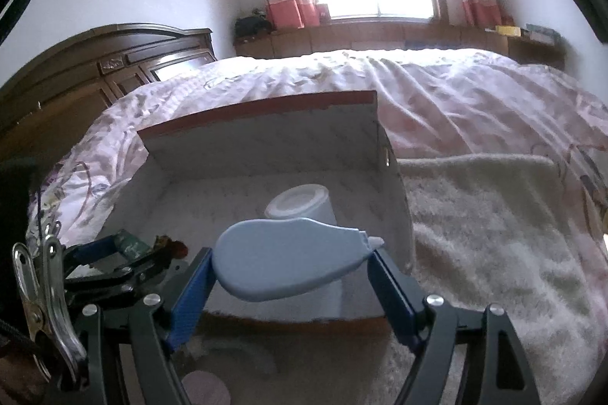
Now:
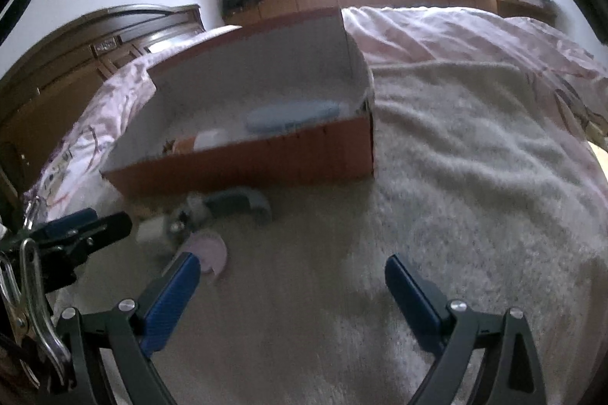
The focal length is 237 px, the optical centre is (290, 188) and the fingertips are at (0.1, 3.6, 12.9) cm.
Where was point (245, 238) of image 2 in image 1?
[250, 385]
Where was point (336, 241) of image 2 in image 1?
[341, 403]
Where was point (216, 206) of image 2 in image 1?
[217, 352]
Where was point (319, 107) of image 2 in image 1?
[337, 249]
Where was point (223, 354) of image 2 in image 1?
out of view
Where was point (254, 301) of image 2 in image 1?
out of view
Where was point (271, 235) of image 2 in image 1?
[276, 388]
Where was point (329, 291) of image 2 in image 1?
out of view
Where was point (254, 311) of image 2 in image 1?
out of view
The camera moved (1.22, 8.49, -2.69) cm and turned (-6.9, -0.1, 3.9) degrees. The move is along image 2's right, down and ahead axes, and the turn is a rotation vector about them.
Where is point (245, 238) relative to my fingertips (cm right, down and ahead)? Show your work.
Same point in image 1: (250, 385)
Lens distortion: too large to triangulate
Estimated depth ≈ 15.9 cm
Right of the camera = (x - centre x) × depth / focal length = (245 - 290) × 15.9 / 237 = -3.0 cm
Down from the camera = (y - centre y) × depth / focal length = (238 - 188) × 15.9 / 237 = 3.4 cm
Offset = (right, down, depth) - fingertips = (-3.0, 3.4, 15.9) - (0.1, 3.6, 12.9) = (-3.1, -0.2, 3.0) cm
Is that point where the fingertips would close? no
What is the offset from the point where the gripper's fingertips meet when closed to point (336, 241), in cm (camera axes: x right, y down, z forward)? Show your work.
Same point in image 1: (341, 403)
Lens distortion: too large to triangulate
Estimated depth ≈ 14.0 cm
Right of the camera = (x - centre x) × depth / focal length = (336 - 290) × 14.0 / 237 = 2.7 cm
Down from the camera = (y - centre y) × depth / focal length = (241 - 188) × 14.0 / 237 = 3.1 cm
Offset = (right, down, depth) - fingertips = (2.7, 3.1, 14.0) - (0.1, 3.6, 12.9) = (2.6, -0.5, 1.1) cm
Is that point where the fingertips would close? maybe
